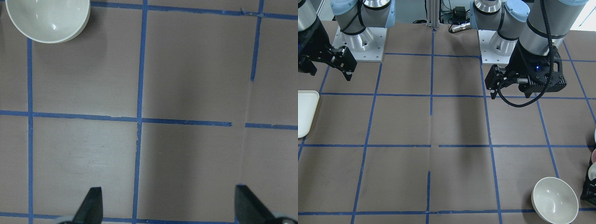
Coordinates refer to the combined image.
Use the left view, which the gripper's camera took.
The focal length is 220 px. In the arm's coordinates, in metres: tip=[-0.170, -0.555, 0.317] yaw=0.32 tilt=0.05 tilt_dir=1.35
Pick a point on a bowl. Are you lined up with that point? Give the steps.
Bowl: pixel (51, 18)
Spot straight below the gripper: (153, 128)
Error right in the picture ≈ -0.208 m
Error up in the picture ≈ 0.236 m
Picture right, in the arm's axes = (cos(yaw), sin(yaw)) = (cos(0.32), sin(0.32)) = (0.949, 0.315)
Picture up, in the arm's axes = (-sin(yaw), cos(yaw)) = (-0.315, 0.949)
Move = error right × picture right + error up × picture up = -0.208 × (0.949, 0.315) + 0.236 × (-0.315, 0.949) = (-0.272, 0.158) m
Target = tip + move = (-0.170, -0.555) + (-0.272, 0.158) = (-0.442, -0.397) m
Distance to move = √((-0.272)² + 0.158²) = 0.315 m
Lined up (within 0.02 m)? 0.315 ≥ 0.02, so no
